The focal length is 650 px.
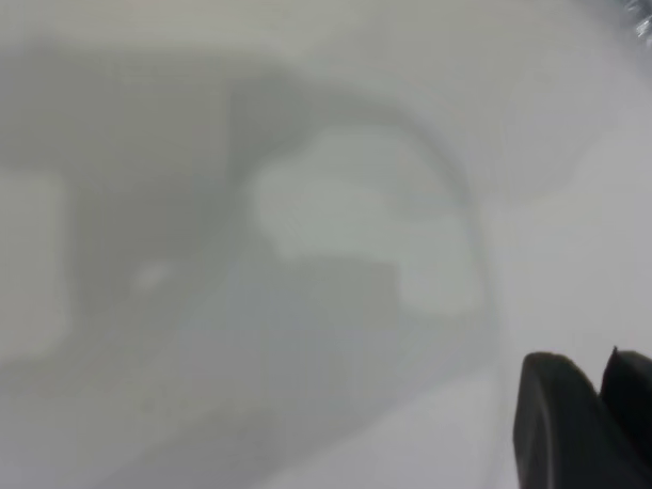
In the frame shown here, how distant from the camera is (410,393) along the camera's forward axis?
0.713ft

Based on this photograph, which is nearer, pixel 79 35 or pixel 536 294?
pixel 79 35

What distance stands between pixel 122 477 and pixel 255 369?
4.9cm

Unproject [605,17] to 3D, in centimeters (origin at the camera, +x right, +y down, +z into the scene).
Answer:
(9.2, -7.4, 21.6)

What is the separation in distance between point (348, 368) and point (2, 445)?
0.101m

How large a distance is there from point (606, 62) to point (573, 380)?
145 mm

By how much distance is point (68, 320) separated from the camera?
182 mm

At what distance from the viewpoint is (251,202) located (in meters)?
0.191

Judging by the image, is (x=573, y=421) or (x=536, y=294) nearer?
(x=573, y=421)

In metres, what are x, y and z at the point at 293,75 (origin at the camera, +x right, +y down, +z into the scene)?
(-0.009, -0.048, 0.188)

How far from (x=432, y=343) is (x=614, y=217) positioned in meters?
0.078

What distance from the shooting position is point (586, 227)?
0.226m

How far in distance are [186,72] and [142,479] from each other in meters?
0.119

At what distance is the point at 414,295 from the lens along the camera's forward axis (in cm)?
21.1

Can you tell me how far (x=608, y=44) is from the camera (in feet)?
0.714

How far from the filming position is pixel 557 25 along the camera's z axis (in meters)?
0.210

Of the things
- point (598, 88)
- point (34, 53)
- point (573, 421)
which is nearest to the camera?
point (573, 421)

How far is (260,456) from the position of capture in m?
0.205

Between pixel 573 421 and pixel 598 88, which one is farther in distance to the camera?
pixel 598 88

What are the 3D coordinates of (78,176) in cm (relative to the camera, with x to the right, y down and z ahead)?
(-6.6, -1.8, 17.8)

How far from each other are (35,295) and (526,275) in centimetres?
15.3

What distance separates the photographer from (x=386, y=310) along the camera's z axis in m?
0.210

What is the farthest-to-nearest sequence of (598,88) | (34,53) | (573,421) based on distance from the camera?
(598,88)
(34,53)
(573,421)
